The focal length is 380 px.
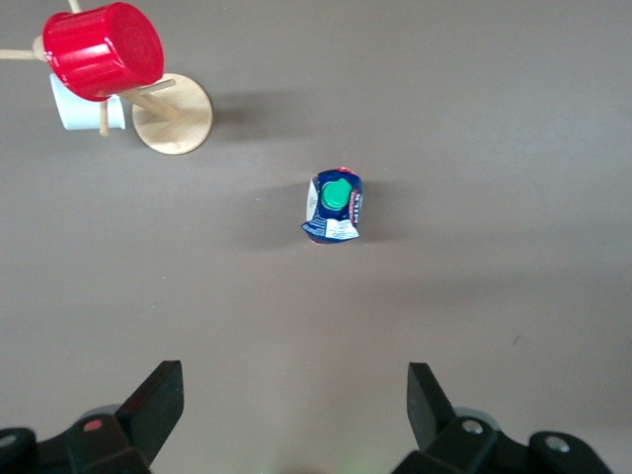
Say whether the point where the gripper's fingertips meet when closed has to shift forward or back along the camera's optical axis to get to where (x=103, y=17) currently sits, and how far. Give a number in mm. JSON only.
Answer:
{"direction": "forward", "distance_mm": 143}

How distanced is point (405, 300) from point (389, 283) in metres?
0.040

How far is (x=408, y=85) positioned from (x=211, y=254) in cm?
42.1

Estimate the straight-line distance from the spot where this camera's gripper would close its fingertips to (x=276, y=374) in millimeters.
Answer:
538

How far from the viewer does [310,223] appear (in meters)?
0.443

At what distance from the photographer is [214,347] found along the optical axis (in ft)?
2.178

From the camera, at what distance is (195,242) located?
0.640 m

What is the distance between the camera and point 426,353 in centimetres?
66.3

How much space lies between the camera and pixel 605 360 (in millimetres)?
662

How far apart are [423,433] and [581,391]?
2.358 feet

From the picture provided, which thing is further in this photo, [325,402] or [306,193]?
[325,402]

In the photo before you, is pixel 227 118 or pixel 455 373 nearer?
pixel 227 118

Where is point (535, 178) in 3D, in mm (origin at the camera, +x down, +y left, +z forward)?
(-103, -355, 622)

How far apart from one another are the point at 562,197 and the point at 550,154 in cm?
7.5

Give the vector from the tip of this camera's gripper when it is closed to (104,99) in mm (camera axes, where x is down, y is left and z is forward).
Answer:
(-202, 201, 209)

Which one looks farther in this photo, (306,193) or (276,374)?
(276,374)

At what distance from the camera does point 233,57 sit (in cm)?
60.1

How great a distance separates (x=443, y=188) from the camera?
0.626m

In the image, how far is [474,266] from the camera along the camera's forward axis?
642 mm

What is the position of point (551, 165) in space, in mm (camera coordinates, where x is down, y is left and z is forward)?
(-124, -379, 619)

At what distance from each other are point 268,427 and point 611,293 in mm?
640

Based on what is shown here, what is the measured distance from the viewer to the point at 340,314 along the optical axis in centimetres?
65.5

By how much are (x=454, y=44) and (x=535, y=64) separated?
133mm

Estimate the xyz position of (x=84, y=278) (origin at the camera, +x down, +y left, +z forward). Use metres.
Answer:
(0.065, 0.401, 0.649)

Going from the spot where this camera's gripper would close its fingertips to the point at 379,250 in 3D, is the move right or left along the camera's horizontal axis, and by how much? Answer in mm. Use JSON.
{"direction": "right", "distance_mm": 111}
